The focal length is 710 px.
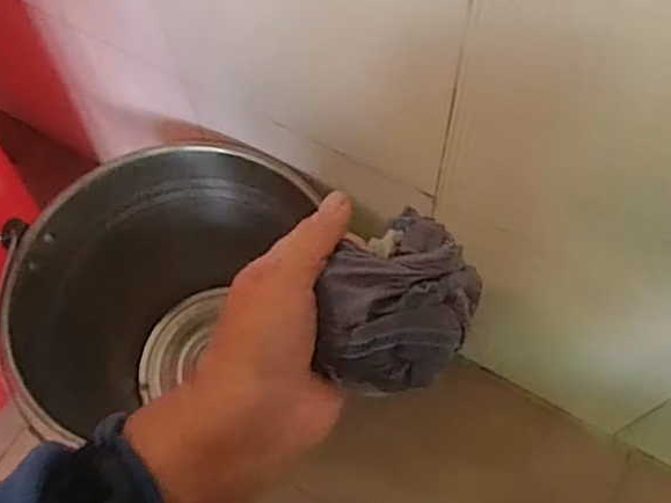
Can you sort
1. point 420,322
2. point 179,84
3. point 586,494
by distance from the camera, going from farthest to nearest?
point 586,494, point 179,84, point 420,322

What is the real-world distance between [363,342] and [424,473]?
49.5cm

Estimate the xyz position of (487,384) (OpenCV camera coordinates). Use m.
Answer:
(0.166, 0.145, 0.772)

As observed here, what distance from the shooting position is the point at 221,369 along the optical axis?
0.30 m

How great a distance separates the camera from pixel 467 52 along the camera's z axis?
41.2 centimetres

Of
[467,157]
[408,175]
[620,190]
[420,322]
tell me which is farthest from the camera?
[408,175]

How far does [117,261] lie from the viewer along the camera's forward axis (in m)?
0.70

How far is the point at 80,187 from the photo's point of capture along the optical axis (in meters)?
0.65

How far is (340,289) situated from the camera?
31.7cm

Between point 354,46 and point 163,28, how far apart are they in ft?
0.62

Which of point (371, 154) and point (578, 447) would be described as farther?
point (578, 447)

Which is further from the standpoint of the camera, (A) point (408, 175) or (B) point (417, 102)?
(A) point (408, 175)

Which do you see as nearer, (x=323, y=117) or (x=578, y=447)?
(x=323, y=117)

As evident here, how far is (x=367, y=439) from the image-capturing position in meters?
0.76

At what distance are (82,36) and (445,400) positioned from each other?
20.47 inches

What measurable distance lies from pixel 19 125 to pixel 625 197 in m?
0.86

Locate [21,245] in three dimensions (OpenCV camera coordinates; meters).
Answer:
(-0.277, -0.006, 0.621)

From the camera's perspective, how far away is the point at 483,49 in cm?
40.5

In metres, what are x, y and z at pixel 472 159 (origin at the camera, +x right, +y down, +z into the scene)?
(0.097, -0.065, 0.502)

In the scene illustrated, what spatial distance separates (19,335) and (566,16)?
0.55 meters

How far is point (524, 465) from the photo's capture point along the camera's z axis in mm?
764

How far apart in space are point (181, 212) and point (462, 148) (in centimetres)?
32.8

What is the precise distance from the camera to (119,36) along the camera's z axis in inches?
24.54
